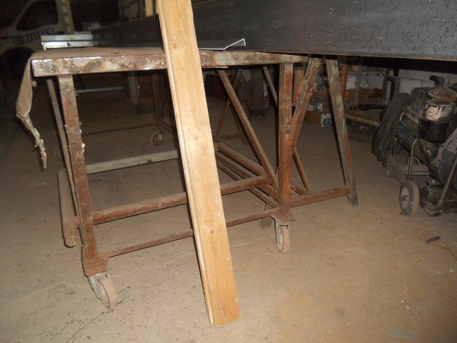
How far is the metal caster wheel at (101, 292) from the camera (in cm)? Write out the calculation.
Endpoints: (97, 273), (110, 309)
Actual span ≈ 14.9 cm
Span in the image = √((110 - 97)² + (309 - 273)²) = 38 px
Focal length ≈ 360 px
Distance = focal length × actual span / span in the image = 360 × 14.9 / 38 = 141.2 cm
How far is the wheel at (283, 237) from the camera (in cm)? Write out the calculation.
Endpoints: (281, 223), (284, 253)
Actual span ≈ 14.4 cm
Span in the image = √((284 - 281)² + (253 - 223)²) = 30 px
Distance = focal length × actual span / span in the image = 360 × 14.4 / 30 = 172.8 cm
